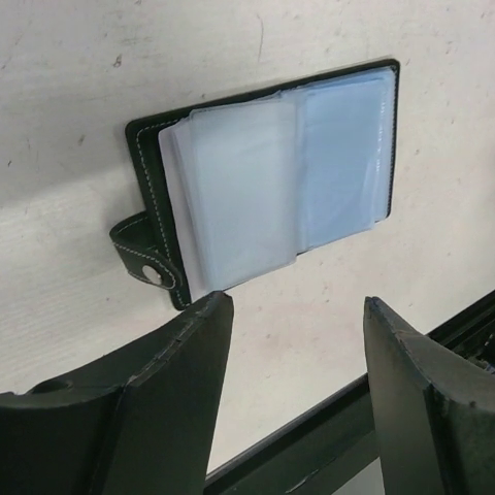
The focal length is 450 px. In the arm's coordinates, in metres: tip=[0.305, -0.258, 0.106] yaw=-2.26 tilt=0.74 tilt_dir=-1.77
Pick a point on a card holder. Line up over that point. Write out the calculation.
Card holder: at (151, 246)
Spot straight below the gripper: (187, 212)
Offset right in the image ≈ -0.016 m
Offset up in the image ≈ -0.016 m
Image right, in the arm's axes = (cos(yaw), sin(yaw)) = (cos(-2.26), sin(-2.26)) = (-0.636, -0.772)
Image up, in the arm's axes = (-sin(yaw), cos(yaw)) = (0.772, -0.636)
Move = offset right × image right + offset up × image up = -0.016 × (-0.636, -0.772) + (-0.016) × (0.772, -0.636) = (-0.002, 0.023) m
Goal = tip + move = (0.305, -0.258) + (-0.002, 0.023) = (0.303, -0.235) m
Length of the move = √((-0.002)² + 0.023²) = 0.023 m
Already lined up (within 0.02 m)? 0.023 ≥ 0.02, so no
